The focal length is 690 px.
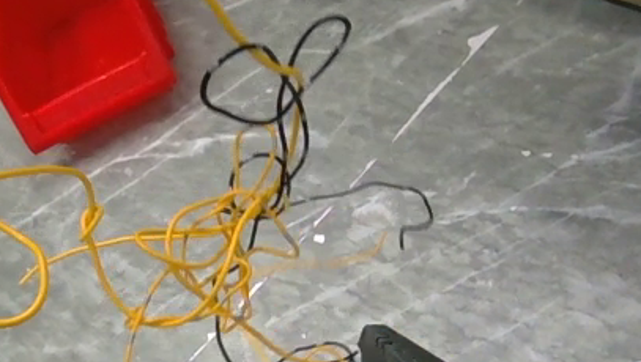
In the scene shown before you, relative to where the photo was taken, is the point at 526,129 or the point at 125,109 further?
the point at 125,109

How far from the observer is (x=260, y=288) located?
1.301 ft

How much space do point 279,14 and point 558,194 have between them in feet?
0.804

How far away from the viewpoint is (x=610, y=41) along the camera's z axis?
43.3 cm

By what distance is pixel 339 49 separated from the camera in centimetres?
48.8

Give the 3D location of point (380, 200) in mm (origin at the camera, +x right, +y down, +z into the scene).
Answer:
(33, 12, 411)

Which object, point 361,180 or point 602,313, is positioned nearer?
point 602,313

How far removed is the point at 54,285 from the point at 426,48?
0.290 meters

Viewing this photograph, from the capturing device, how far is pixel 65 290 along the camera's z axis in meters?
0.433

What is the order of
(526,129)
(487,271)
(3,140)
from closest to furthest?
(487,271), (526,129), (3,140)

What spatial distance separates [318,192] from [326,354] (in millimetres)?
105

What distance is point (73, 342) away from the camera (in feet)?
1.337

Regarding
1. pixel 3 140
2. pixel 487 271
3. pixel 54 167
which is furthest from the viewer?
pixel 3 140

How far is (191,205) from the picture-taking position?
0.445m

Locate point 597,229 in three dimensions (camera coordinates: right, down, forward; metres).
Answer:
(0.136, 0.025, 0.369)

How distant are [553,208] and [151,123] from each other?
0.275 m

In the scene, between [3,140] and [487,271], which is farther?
[3,140]

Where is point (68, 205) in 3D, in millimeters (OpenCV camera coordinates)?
(-182, 17, 475)

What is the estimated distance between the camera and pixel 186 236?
431mm

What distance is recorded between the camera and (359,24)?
0.495 meters

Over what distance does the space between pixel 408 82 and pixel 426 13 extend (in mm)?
59

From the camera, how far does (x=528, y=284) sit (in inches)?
14.21

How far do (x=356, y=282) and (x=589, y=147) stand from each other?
14.2cm
